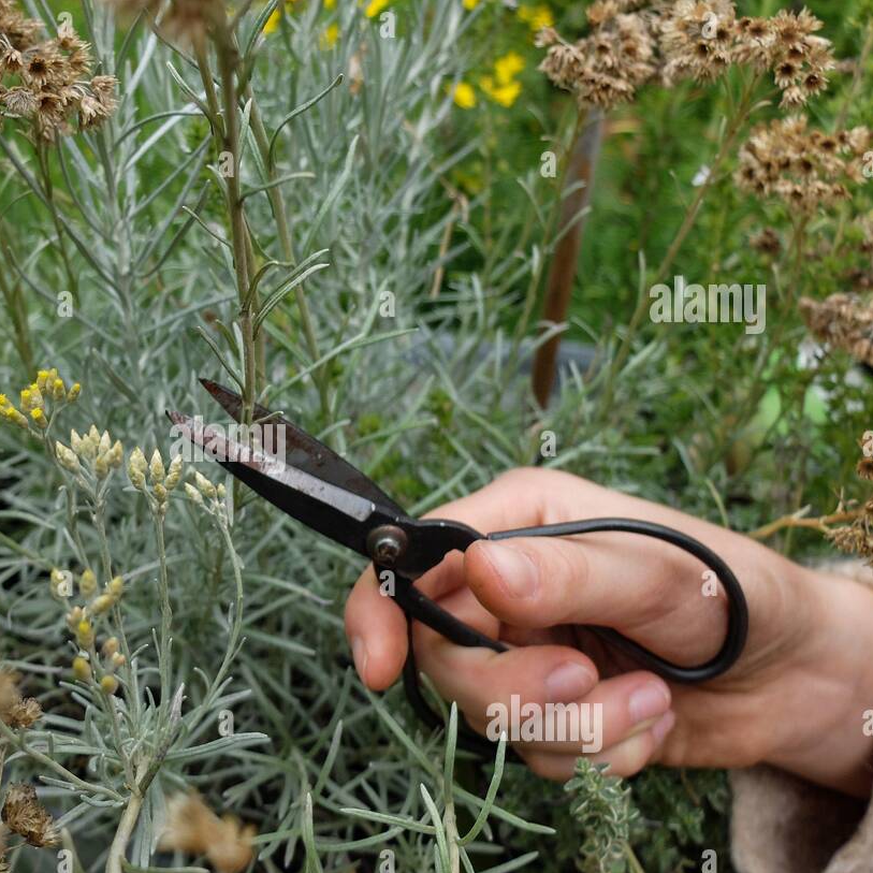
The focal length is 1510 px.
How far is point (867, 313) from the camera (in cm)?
47.7
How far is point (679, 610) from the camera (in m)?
0.459
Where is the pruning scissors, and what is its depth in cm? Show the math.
Location: (421, 541)
Endpoints: (170, 416), (735, 658)
Apparent size = √((735 - 170)² + (658 - 416)²) = 615 px
Real size ≈ 17.3 cm
Distance = focal length · real size / apparent size = 1510 · 17.3 / 615 = 42.5 cm
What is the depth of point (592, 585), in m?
0.432
